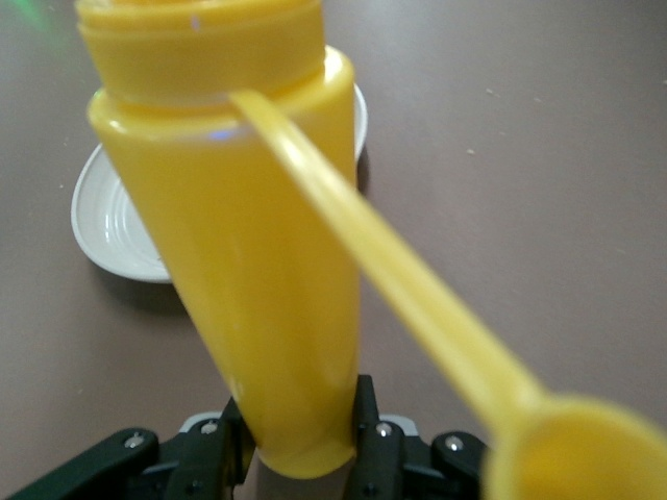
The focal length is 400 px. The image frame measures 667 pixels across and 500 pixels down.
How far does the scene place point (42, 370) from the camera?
0.216 metres

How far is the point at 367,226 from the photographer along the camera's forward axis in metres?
0.091

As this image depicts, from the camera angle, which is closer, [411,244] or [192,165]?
[192,165]

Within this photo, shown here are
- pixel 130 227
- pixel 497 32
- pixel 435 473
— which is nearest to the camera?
pixel 435 473

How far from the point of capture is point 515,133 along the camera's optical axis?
24.4cm

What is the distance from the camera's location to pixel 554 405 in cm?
14.1

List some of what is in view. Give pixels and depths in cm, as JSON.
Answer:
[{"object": "cap", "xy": [584, 448], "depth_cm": 9.1}]

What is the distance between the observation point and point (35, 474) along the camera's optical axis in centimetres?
18.1

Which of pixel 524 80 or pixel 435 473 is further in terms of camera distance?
pixel 524 80

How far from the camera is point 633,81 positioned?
0.249 m

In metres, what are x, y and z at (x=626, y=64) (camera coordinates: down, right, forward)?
(-0.122, 0.189, 0.260)

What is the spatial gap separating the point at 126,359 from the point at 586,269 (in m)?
0.229

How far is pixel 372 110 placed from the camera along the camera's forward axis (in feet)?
0.948

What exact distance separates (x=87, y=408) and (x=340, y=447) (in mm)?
136

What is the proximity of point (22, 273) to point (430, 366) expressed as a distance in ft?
0.888

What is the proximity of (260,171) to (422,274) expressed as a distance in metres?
0.129

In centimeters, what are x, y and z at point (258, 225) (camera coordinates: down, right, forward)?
(-0.5, -1.5, 8.0)

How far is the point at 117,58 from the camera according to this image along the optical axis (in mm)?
64
